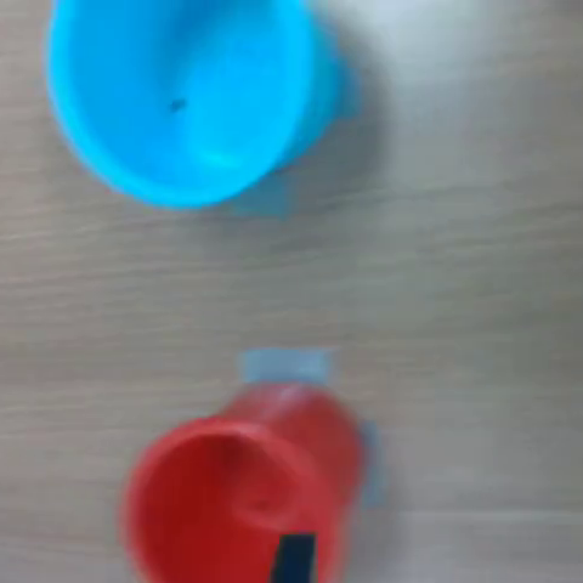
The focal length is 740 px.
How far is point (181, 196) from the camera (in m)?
0.275
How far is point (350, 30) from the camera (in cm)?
32.2
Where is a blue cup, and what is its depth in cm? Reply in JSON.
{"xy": [184, 100], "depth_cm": 33.7}
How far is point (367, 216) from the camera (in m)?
0.339
